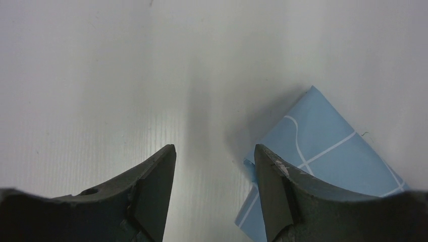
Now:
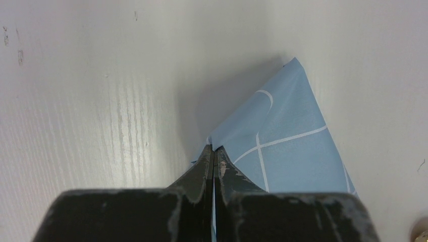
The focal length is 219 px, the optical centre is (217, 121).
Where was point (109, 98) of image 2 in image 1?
[201, 35]
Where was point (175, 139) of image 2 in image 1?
[243, 73]
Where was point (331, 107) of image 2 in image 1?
[370, 67]
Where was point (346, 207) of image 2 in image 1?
on the gripper
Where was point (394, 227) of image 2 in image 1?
out of view
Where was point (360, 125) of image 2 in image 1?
[397, 86]
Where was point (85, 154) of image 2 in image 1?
[177, 74]
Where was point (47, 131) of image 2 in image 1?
[155, 54]
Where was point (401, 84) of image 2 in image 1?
out of view
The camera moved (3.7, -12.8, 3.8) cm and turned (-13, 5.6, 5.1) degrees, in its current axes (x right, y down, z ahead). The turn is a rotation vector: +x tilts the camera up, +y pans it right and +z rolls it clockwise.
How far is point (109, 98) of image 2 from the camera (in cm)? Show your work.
Same point in image 1: (201, 35)
Lens distortion: small
With the camera's turn undone = (201, 35) rotated by (13, -5.6, -5.1) degrees = (165, -28)
Parallax in y = -28 - 98 = -126 px
Pixels from centre = -28 - 121 = -149 px
Depth = (focal length × move down - pixels from centre × move ahead) / parallax = (219 × (-12.8) - (-149) × 3.8) / (-126) = (-2803.2 - (-566.2)) / (-126) = -2237 / (-126) = 17.8 cm
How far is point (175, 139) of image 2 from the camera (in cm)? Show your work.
Same point in image 1: (243, 73)
Lens distortion: small
With the camera's turn undone = (243, 73) rotated by (13, -5.6, -5.1) degrees = (216, 16)
Parallax in y = 16 - 139 = -123 px
Pixels from centre = 16 - 121 = -105 px
Depth = (focal length × move down - pixels from centre × move ahead) / parallax = (219 × (-12.8) - (-105) × 3.8) / (-123) = (-2803.2 - (-399)) / (-123) = -2404.2 / (-123) = 19.5 cm
